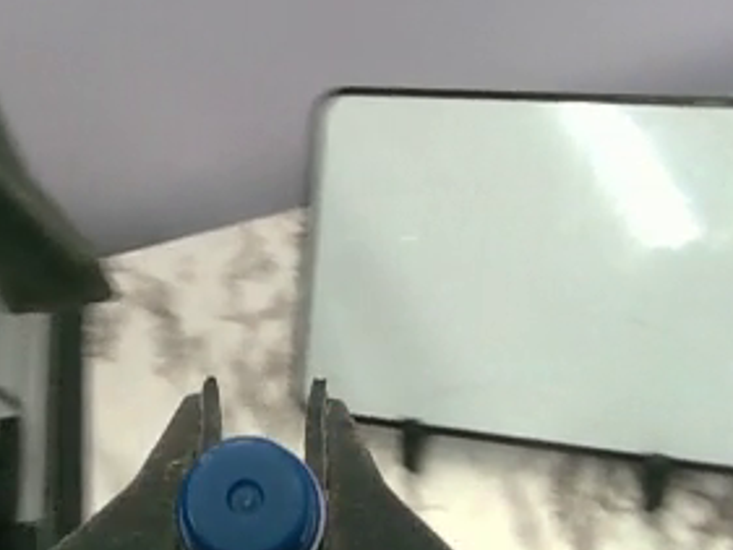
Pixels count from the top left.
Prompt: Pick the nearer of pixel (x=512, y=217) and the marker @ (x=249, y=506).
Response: the marker @ (x=249, y=506)

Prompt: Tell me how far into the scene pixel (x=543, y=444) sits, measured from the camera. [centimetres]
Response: about 61.9 centimetres

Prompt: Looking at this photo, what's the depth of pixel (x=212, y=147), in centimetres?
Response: about 82.0 centimetres

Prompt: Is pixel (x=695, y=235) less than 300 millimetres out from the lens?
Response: no

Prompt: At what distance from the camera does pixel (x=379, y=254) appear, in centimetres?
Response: about 64.5 centimetres

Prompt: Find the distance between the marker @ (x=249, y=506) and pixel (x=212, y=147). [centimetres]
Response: about 74.4 centimetres

